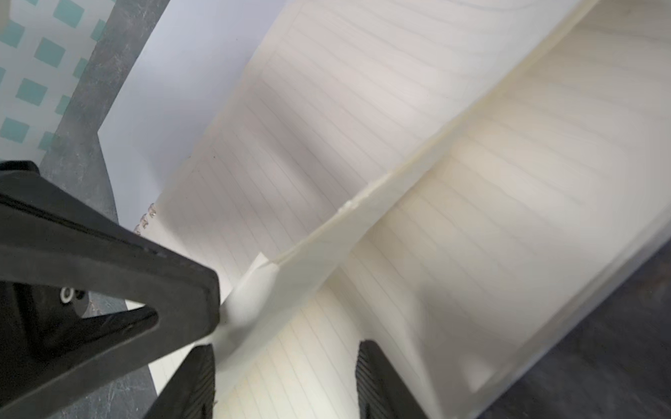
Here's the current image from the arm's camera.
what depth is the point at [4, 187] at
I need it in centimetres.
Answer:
8.2 centimetres
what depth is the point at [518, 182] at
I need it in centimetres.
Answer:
12.3 centimetres
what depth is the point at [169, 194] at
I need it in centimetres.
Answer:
23.0 centimetres
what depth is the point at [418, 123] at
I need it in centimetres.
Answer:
14.2 centimetres
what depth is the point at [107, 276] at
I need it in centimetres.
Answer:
8.5 centimetres
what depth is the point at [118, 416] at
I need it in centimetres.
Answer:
21.0 centimetres
